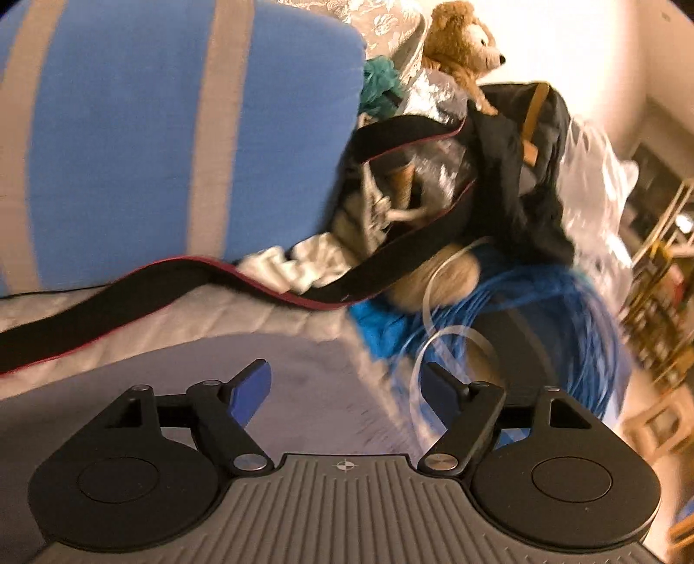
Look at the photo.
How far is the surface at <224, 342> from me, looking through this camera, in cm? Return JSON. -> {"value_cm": 30.1}
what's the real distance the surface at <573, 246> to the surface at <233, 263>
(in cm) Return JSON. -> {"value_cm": 48.6}
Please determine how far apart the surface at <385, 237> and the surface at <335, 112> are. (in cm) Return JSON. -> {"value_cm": 17.6}
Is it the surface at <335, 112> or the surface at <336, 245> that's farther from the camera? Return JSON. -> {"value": "surface at <336, 245>"}
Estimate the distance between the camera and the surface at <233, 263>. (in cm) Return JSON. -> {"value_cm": 36.9}
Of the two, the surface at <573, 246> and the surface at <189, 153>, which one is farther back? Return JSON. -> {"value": "surface at <573, 246>"}
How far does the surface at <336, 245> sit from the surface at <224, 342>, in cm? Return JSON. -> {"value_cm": 20.1}
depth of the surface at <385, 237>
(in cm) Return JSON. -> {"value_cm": 42.1}
